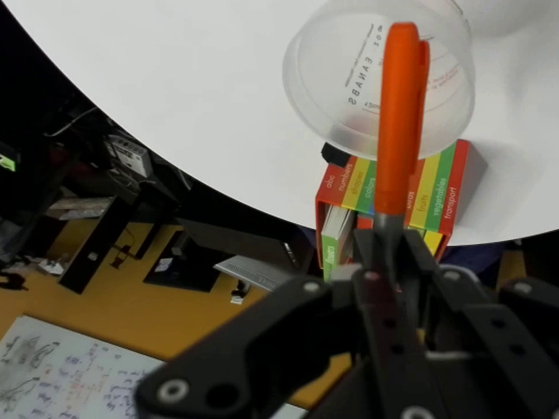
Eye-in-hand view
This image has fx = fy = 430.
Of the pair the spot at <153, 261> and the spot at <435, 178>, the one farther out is the spot at <153, 261>.
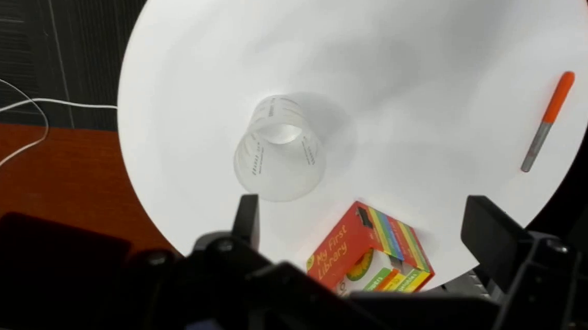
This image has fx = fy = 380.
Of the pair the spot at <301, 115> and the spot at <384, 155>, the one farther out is the spot at <384, 155>.
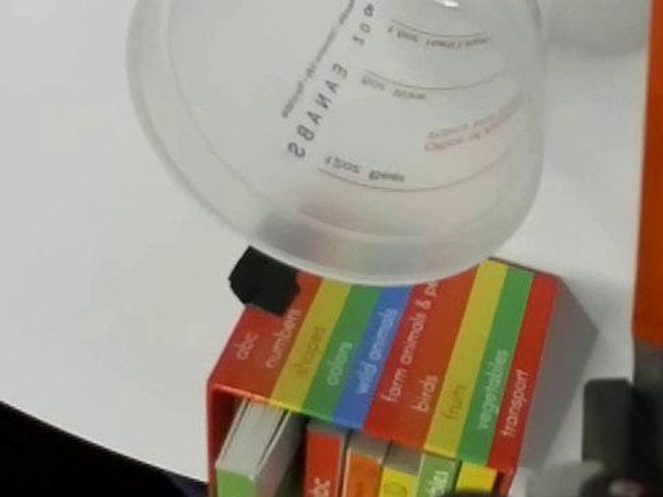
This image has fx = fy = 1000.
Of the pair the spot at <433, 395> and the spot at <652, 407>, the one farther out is the spot at <433, 395>.
